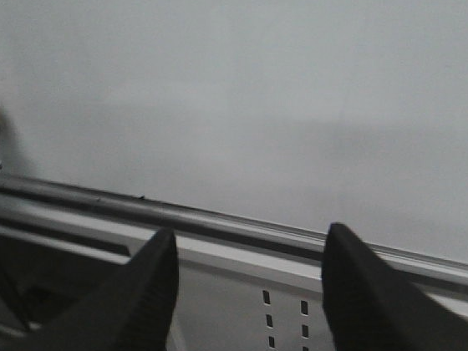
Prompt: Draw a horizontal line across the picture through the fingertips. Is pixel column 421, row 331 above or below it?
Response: Below

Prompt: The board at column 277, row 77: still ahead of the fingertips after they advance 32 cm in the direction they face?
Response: No

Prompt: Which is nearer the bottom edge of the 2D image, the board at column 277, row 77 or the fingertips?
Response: The fingertips

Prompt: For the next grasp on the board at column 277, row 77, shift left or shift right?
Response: Right!

